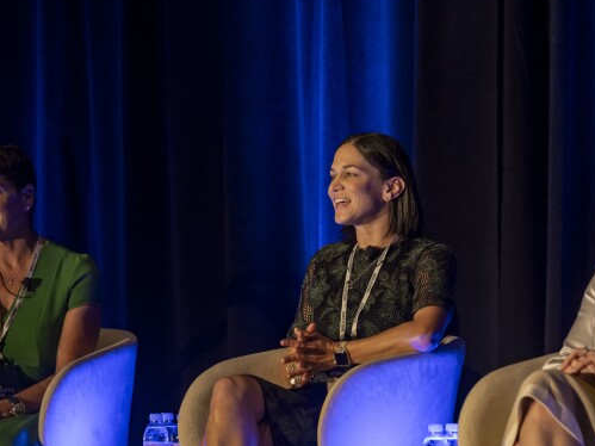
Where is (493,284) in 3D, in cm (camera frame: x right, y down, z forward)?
(62, 20, 860)

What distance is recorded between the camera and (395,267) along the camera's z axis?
8084mm

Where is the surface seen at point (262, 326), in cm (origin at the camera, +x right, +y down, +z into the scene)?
(-12, 37, 977)

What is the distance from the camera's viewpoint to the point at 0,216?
357 inches

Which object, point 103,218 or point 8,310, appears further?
point 103,218

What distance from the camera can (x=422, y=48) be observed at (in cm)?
889

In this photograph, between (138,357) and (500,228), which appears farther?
(138,357)

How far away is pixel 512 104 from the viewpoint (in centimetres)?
847

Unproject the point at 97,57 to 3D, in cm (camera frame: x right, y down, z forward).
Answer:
(-81, -67, 1099)

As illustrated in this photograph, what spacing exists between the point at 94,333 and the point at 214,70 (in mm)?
1598

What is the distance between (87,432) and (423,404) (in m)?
1.52

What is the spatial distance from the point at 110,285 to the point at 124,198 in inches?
15.5

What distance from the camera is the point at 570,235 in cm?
830

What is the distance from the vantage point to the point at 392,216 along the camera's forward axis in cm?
831

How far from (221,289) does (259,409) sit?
259cm

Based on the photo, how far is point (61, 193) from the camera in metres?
11.0

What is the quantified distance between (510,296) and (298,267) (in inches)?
64.7

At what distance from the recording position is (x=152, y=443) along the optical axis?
8842 mm

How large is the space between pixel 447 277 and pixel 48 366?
179cm

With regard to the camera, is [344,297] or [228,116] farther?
[228,116]

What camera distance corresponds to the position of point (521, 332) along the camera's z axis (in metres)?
8.35
